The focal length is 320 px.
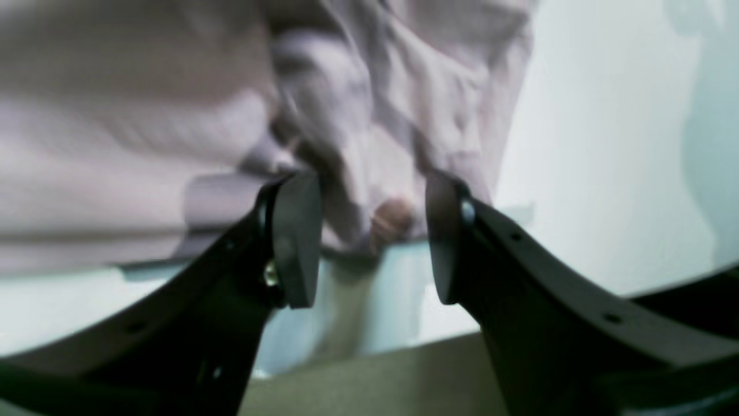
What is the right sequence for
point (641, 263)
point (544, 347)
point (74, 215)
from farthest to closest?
point (641, 263) → point (74, 215) → point (544, 347)

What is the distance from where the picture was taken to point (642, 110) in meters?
0.19

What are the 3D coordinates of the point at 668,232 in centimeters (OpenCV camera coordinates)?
(21.2, 1.7, 22.3)

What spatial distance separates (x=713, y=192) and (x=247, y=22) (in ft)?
1.07

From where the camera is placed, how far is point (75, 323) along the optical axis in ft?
0.38

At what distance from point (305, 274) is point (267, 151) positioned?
5.7 cm

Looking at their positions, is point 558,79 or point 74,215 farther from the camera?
point 558,79

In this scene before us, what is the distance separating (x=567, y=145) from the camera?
0.570 ft

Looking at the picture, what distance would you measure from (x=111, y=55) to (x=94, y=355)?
0.326ft

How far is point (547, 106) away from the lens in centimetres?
16.3

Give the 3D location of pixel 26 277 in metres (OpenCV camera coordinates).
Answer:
(-0.120, 0.024, 0.108)

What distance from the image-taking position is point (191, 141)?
0.12m

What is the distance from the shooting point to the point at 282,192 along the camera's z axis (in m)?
0.09

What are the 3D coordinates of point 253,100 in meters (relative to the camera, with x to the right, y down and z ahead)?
(-0.043, -0.040, 0.118)

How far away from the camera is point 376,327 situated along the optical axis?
0.524 feet

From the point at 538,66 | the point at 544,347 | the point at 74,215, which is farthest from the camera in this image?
the point at 538,66

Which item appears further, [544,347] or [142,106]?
[142,106]

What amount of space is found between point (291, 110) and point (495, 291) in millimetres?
92

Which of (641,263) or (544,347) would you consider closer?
(544,347)

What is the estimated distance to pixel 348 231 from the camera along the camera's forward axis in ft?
0.41

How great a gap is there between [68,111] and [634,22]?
0.26 metres

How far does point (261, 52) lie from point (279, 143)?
3.3 cm

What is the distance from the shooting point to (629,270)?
8.50 inches
